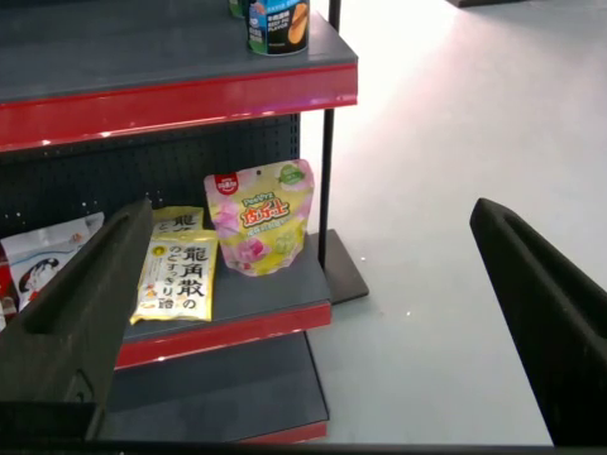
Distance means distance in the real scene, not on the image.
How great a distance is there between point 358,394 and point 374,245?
593mm

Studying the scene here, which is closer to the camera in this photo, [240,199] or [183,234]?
[240,199]

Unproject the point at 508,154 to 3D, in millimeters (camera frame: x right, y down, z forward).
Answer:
(982, -349, 2068)

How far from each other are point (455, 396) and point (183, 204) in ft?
3.15

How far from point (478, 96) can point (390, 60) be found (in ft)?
1.94

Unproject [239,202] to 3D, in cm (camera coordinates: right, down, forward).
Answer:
(-10.2, -3.9, 66.7)

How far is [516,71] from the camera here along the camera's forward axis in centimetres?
262.4

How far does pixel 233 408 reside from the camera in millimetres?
1005

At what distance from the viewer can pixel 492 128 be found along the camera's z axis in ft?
7.25

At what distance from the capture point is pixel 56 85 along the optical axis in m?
0.38

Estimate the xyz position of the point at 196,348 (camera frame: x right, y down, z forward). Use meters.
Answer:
(-0.179, 0.203, 0.696)

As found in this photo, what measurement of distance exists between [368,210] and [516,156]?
33.17 inches

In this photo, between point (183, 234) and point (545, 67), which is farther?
point (545, 67)

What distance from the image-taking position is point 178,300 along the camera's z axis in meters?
0.70

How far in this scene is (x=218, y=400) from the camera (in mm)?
1016

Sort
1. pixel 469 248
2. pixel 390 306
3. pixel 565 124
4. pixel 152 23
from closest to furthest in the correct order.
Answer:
pixel 152 23 < pixel 390 306 < pixel 469 248 < pixel 565 124

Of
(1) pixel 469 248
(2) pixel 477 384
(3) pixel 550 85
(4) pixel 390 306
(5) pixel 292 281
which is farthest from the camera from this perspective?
(3) pixel 550 85

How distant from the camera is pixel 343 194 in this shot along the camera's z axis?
1833mm

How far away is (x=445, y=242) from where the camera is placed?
5.465ft

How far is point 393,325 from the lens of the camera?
1397 millimetres

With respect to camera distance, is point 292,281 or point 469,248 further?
point 469,248

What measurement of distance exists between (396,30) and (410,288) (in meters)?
2.15

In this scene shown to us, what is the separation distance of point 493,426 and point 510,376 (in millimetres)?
175
